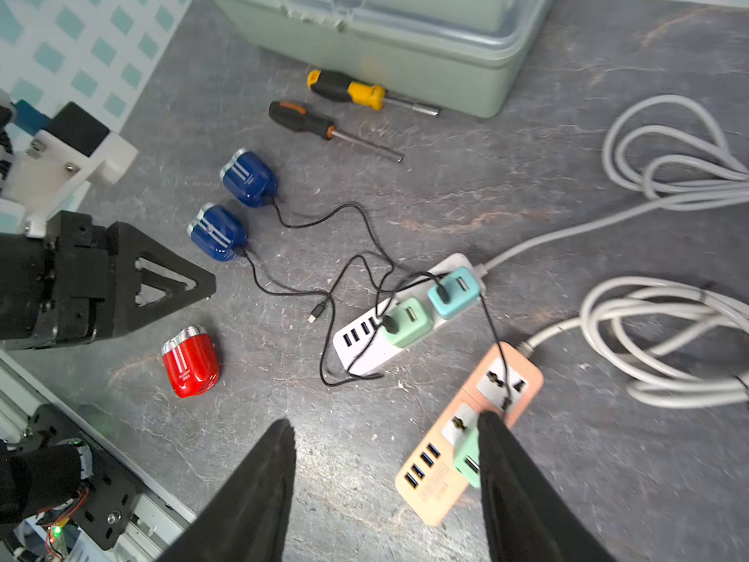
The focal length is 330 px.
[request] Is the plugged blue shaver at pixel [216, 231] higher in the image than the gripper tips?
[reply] yes
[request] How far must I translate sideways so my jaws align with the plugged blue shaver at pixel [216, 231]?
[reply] left: 20.9 cm
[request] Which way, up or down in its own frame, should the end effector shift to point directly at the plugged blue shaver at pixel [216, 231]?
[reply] down
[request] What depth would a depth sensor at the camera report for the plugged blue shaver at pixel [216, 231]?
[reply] around 40.4 cm
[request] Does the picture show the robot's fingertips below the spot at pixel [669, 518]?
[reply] no
